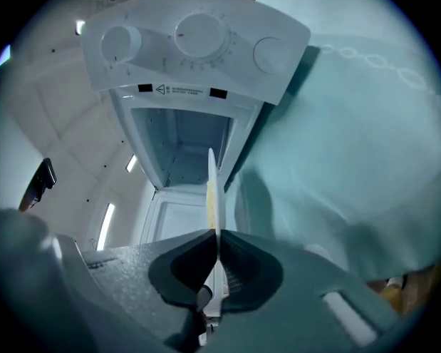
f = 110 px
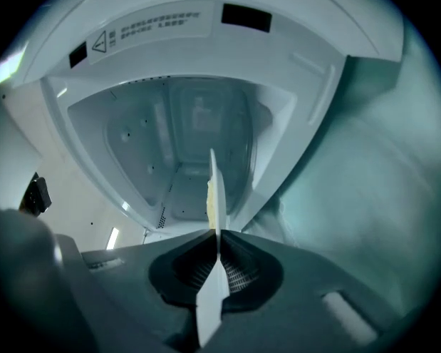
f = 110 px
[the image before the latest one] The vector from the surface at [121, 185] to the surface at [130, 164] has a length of 1.12 meters.
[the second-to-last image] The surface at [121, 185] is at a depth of 2.63 meters.
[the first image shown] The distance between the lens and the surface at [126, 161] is 2.81 meters.
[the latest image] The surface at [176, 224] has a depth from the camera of 0.25 meters.
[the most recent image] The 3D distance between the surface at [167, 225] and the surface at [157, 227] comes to 0.03 meters.
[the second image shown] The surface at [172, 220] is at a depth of 0.26 meters.
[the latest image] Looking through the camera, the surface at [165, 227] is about 0.24 meters away.
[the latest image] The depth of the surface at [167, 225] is 0.25 meters.
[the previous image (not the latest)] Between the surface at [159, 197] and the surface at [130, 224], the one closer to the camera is the surface at [159, 197].
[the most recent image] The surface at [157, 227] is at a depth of 0.24 meters.
